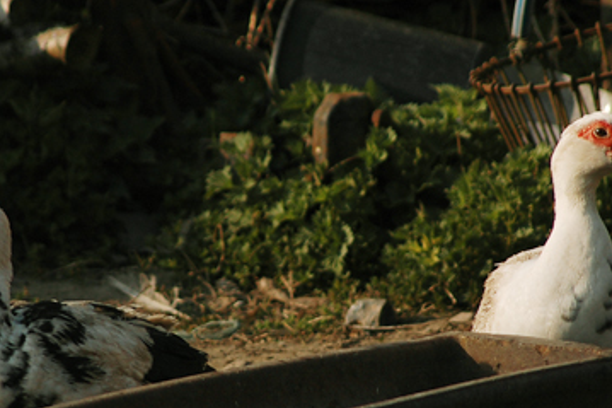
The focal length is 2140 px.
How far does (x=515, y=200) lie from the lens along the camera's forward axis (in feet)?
37.7

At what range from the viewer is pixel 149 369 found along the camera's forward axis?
25.1 ft

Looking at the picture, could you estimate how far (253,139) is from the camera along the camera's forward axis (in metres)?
13.6

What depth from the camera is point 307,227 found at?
12.6m

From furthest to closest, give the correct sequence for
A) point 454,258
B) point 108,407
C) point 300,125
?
point 300,125 > point 454,258 > point 108,407

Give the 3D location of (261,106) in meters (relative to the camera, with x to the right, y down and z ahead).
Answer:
(-0.31, -0.67, 14.82)

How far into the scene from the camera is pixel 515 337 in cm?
701

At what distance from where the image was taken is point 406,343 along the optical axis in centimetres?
741

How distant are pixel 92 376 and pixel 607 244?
5.84 ft

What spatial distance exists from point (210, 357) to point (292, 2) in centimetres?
520

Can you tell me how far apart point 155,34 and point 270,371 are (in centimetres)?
811

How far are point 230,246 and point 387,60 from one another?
104 inches

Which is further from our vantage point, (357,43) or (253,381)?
(357,43)

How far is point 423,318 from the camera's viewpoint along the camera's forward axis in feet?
36.9

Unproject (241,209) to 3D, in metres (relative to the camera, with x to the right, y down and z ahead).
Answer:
(-0.40, 0.03, 13.06)

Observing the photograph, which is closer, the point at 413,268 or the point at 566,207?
the point at 566,207

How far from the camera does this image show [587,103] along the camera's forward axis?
13549 mm

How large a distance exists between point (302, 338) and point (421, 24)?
7.03 m

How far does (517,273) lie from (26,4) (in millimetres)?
6870

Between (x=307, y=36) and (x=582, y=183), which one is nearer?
(x=582, y=183)

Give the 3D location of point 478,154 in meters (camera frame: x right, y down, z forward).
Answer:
(1.06, -0.30, 13.12)

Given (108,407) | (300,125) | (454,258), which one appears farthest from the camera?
(300,125)

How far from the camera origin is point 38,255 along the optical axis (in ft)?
42.7
